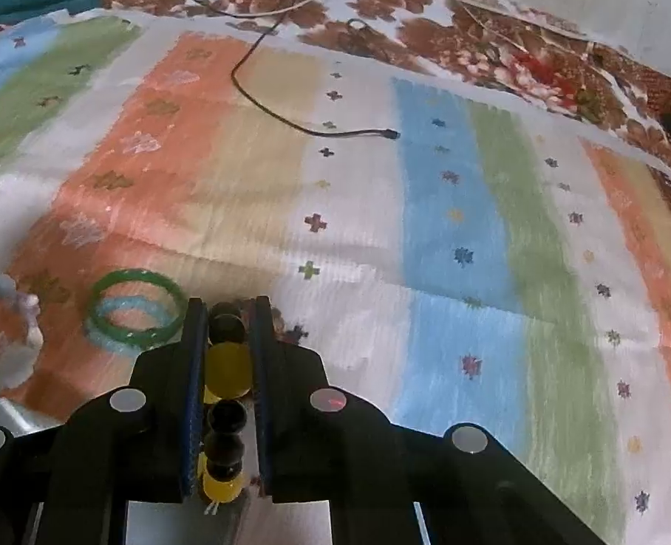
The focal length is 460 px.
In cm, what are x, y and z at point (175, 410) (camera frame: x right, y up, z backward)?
(-2.8, -2.6, -7.8)

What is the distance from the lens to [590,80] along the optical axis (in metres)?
0.765

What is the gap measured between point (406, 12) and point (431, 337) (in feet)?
2.188

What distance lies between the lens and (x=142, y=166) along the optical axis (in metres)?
0.395

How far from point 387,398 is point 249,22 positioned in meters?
0.613

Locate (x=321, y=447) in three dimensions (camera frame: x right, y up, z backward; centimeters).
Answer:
(-0.1, -3.1, -7.7)

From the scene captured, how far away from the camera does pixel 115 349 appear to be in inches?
11.19

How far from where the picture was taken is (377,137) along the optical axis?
512mm

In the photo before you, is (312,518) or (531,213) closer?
(312,518)

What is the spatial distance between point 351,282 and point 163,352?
0.276 meters

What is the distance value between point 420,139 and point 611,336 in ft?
1.049

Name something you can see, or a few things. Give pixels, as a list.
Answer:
- black-and-yellow bead bracelet (226, 374)

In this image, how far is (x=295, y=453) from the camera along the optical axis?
0.247 ft

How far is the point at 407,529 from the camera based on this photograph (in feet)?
0.188

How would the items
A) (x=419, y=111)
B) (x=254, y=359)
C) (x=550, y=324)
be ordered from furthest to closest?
1. (x=419, y=111)
2. (x=550, y=324)
3. (x=254, y=359)

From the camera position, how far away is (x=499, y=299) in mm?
395

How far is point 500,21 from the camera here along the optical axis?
0.790 meters

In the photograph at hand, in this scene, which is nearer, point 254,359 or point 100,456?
point 100,456
